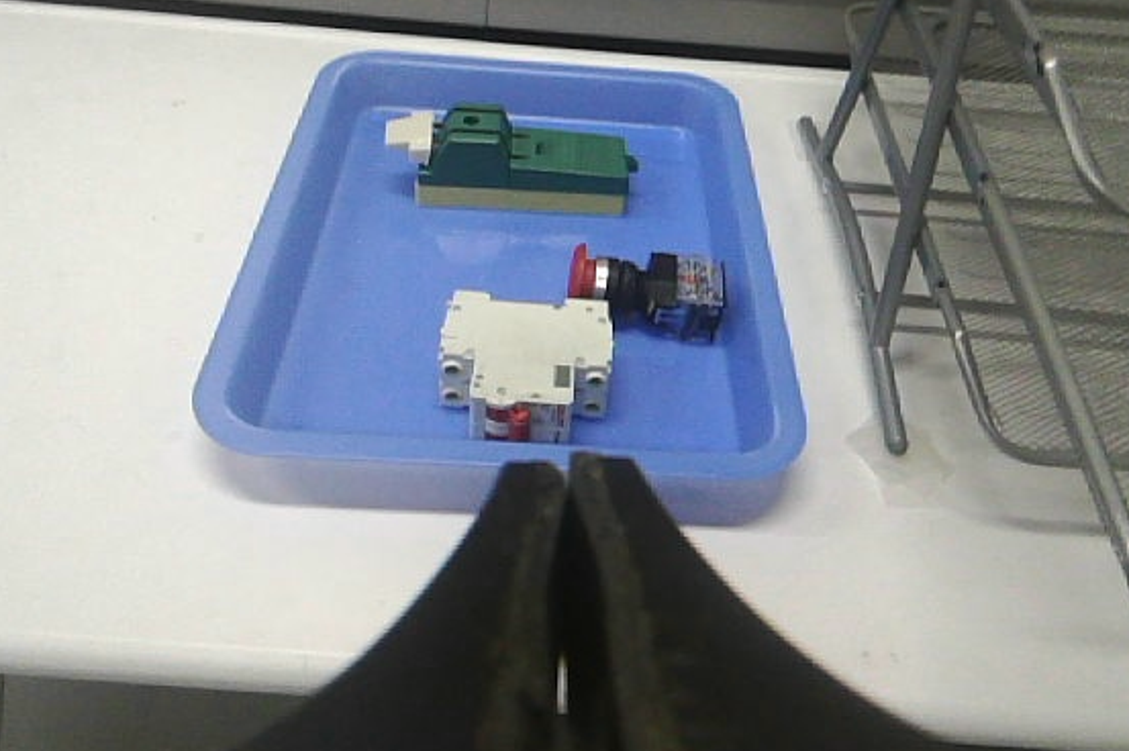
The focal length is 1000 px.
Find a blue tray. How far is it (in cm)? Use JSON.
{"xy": [315, 382], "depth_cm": 45.7}
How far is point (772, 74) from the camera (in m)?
0.695
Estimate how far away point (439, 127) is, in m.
0.555
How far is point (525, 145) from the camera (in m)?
0.554
